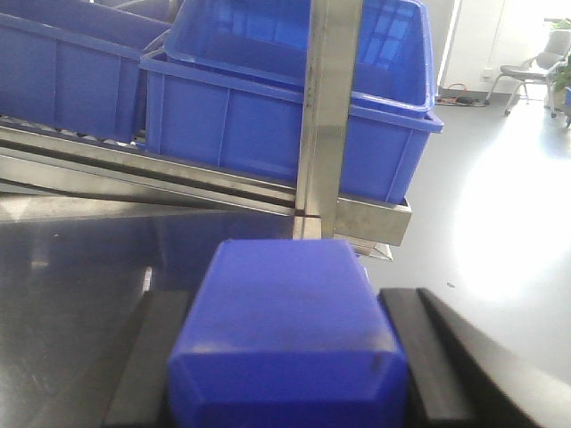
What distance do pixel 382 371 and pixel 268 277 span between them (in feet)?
0.118

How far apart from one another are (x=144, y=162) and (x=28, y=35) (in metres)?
0.267

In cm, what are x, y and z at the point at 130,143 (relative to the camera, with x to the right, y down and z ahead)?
(-27.2, -10.0, 78.4)

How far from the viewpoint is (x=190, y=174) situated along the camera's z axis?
72.6 cm

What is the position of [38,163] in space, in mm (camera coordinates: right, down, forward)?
(-375, -56, 682)

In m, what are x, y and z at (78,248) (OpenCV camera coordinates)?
(-0.264, 0.062, 0.569)

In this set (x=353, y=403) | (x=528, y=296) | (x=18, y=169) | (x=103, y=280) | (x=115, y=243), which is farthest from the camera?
(x=528, y=296)

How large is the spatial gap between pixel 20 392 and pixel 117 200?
376 mm

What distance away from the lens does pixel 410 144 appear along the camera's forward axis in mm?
728

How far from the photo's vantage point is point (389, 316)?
0.099m

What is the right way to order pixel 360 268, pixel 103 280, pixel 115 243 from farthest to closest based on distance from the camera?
pixel 115 243
pixel 103 280
pixel 360 268

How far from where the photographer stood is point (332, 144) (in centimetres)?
65.8

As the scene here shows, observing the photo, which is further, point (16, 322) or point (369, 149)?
point (369, 149)

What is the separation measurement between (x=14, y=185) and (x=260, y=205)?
1.256 ft

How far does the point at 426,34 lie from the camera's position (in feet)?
2.732

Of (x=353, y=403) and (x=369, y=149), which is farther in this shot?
(x=369, y=149)

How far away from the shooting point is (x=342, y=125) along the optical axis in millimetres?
644

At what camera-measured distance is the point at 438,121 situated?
27.54 inches

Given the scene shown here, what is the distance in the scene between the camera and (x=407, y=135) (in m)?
0.721

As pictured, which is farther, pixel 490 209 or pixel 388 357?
pixel 490 209

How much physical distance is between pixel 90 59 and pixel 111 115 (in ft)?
0.304

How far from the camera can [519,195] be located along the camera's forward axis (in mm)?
2721

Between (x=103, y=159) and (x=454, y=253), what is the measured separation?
72.84 inches
